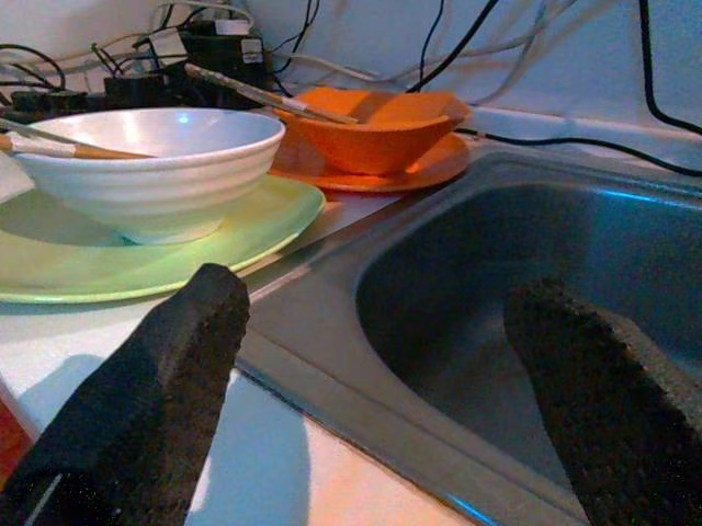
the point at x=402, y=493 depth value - 13.9 centimetres
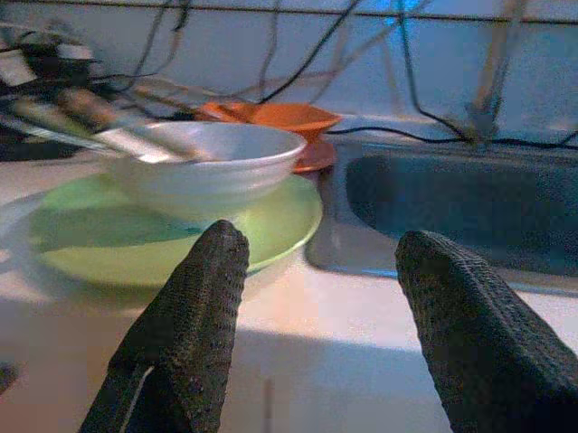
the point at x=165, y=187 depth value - 23.4 centimetres
